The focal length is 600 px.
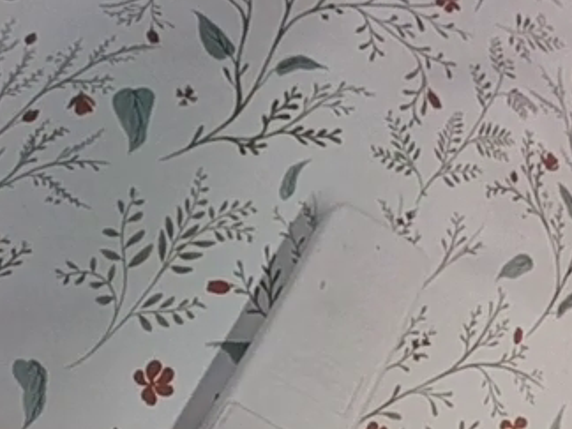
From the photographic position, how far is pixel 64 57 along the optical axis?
0.269 metres

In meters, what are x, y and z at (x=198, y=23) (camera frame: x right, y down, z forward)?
(-0.044, -0.098, 0.296)

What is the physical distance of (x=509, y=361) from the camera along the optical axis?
27.6 cm

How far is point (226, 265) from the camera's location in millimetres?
255

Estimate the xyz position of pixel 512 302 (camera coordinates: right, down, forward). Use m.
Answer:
(0.115, 0.044, 0.287)

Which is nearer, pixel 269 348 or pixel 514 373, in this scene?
pixel 269 348

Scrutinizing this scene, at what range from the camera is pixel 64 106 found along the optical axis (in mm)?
260

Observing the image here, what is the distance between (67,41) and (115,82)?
0.034 metres

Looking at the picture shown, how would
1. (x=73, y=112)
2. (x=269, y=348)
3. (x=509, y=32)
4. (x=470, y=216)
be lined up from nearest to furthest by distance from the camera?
(x=269, y=348), (x=73, y=112), (x=470, y=216), (x=509, y=32)

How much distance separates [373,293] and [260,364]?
58 mm

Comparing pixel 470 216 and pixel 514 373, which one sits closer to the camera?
pixel 514 373

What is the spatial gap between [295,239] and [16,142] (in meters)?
0.133

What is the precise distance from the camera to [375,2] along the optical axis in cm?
33.3

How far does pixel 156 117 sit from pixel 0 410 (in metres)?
0.147

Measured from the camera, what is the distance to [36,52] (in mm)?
266

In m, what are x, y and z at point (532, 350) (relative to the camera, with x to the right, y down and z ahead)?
(0.124, 0.068, 0.281)

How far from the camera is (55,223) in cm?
24.1

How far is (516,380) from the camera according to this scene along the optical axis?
273mm

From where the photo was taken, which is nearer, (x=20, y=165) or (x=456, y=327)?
(x=20, y=165)

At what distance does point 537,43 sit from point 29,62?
308 millimetres

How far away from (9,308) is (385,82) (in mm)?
217

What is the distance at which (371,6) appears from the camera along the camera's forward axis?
1.090 feet

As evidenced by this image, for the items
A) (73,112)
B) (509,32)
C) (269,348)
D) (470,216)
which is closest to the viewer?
(269,348)
